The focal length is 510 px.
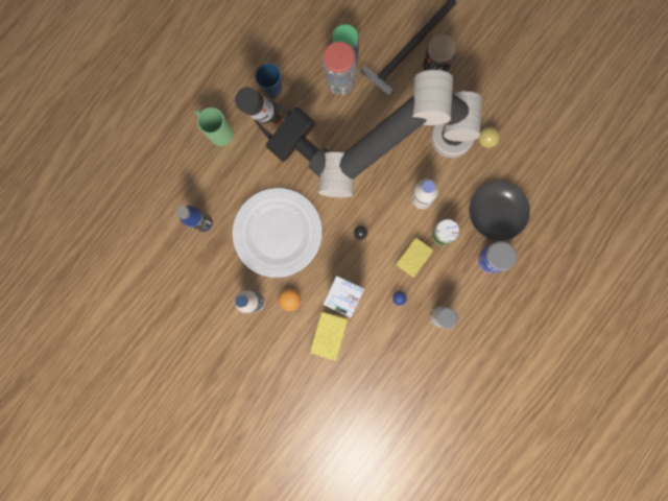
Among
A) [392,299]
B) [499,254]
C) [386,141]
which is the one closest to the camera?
[386,141]

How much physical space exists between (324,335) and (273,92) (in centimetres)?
68.6

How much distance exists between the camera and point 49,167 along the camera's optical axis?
4.875 ft

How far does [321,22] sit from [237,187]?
544 mm

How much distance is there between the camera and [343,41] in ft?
4.481

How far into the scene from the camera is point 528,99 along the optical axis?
1422mm

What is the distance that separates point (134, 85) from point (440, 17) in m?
0.912

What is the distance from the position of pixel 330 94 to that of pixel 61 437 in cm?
122.1

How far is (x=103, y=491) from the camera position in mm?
1379

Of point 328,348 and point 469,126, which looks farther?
point 328,348

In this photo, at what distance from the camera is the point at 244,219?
1.423 metres

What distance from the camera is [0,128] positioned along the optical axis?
1.508m

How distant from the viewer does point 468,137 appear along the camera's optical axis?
126.6 centimetres

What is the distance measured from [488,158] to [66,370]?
4.335 feet

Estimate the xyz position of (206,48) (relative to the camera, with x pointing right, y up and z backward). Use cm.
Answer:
(-37.7, 59.6, -149.5)

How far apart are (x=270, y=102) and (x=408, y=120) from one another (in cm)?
37.1

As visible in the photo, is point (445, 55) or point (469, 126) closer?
point (469, 126)

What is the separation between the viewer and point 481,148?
4.644ft

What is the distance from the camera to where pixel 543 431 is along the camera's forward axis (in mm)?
1328

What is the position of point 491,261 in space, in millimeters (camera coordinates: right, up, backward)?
(394, -28, -1273)

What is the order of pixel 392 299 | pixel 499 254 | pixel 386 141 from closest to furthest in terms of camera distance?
pixel 386 141, pixel 499 254, pixel 392 299

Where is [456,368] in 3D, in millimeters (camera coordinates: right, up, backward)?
(328, -317, -1357)
